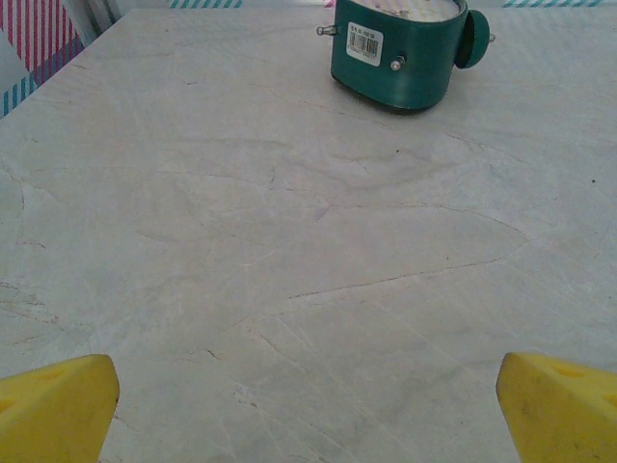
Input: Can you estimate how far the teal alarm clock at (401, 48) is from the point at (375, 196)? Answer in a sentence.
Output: That's roughly 9.2 centimeters.
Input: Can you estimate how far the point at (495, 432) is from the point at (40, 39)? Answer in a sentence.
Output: That's roughly 48.5 centimeters.
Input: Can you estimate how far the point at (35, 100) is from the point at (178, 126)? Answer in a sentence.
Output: That's roughly 13.8 centimeters.
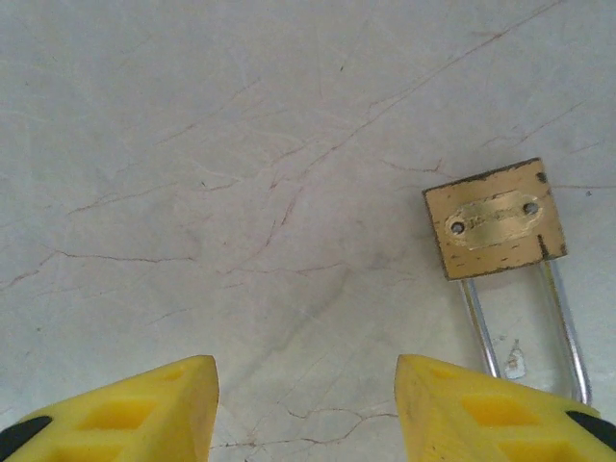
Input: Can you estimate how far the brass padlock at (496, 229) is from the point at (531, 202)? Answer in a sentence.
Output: That's roughly 1.1 centimeters.
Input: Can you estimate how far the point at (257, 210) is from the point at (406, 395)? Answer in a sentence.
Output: That's roughly 7.0 centimeters.
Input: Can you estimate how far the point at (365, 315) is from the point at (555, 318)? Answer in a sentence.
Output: That's roughly 5.3 centimeters.
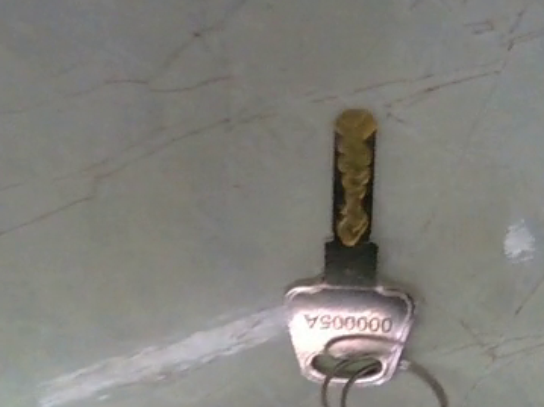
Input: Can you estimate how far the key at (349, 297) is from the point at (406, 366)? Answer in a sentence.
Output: That's roughly 1.9 centimeters.
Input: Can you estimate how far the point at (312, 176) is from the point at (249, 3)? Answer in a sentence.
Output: That's roughly 3.0 centimeters.
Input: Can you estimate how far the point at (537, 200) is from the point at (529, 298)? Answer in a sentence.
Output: That's roughly 1.9 centimeters.
